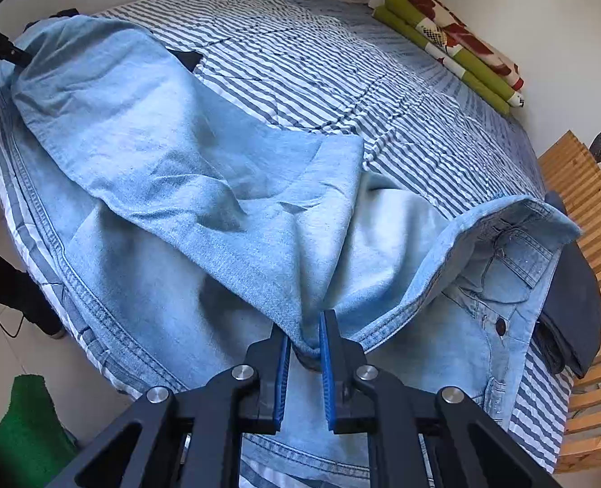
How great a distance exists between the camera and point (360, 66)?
0.512 metres

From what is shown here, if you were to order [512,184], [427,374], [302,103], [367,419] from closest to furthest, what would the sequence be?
[367,419] < [427,374] < [302,103] < [512,184]

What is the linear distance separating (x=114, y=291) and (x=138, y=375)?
0.052 metres

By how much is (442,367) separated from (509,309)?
12.1 centimetres

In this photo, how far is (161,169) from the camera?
0.510ft

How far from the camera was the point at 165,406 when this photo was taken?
0.058m

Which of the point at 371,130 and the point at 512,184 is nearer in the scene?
the point at 371,130

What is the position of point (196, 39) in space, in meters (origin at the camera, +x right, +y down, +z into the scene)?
(-0.186, -0.361, 0.369)

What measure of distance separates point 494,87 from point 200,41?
53.98 inches

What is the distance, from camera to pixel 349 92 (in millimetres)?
411

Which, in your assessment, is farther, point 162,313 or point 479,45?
point 479,45

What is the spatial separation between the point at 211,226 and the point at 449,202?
33.4cm

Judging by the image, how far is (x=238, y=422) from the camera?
0.061 m

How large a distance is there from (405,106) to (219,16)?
1.516 ft

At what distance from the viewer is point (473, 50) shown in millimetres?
946

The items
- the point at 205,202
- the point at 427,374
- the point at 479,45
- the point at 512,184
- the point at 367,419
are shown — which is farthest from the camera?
the point at 479,45

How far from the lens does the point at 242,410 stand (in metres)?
0.065

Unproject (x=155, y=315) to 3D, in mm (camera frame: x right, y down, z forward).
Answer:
(-86, 43, 145)

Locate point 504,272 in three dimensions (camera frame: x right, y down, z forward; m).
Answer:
(0.225, 0.032, 0.246)

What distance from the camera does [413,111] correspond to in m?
0.463

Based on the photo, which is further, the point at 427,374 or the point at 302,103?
the point at 302,103

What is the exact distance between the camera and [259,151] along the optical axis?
0.791 ft

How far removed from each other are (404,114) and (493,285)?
34.1cm
